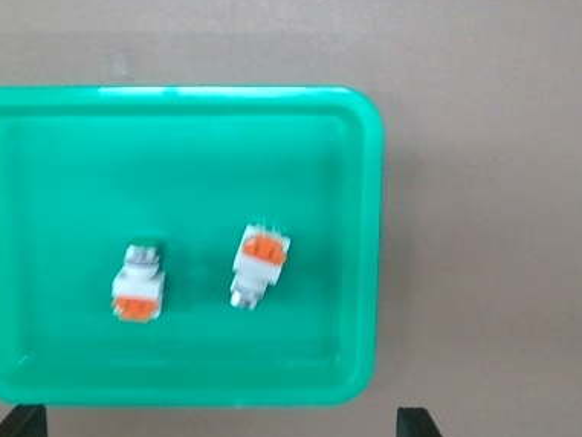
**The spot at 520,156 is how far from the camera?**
48.7 cm

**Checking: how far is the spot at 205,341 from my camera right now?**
51.3 cm

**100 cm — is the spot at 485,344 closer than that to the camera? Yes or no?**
yes

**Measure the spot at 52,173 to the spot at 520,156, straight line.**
38.0 cm

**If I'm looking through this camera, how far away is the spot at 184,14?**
44.6 cm

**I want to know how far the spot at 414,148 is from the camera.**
48.1 cm

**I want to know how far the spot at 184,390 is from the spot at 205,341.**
4.4 cm

